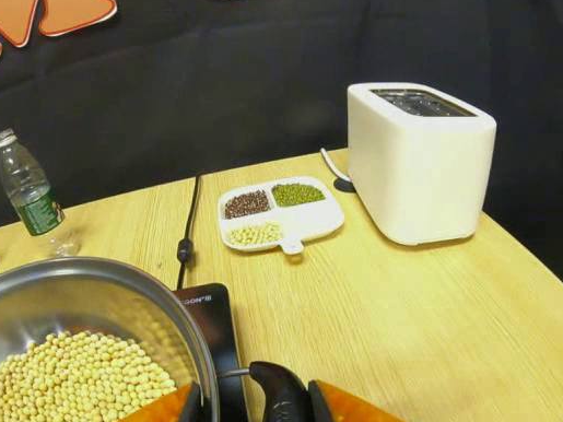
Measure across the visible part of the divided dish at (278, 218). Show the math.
Real size ≈ 15.9 cm
Edges: (218, 230), (340, 205)
Size in the image = √((340 − 218)² + (230 − 205)²) = 125 px
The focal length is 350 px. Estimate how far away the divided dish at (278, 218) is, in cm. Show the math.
Depth = focal length × real size / size in the image = 350 × 15.9 / 125 = 44.5 cm
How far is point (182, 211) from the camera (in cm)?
53.5
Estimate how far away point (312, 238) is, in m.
0.397
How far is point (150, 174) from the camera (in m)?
0.678
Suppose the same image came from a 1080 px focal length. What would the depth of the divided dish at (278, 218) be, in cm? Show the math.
Depth = focal length × real size / size in the image = 1080 × 15.9 / 125 = 137.4 cm
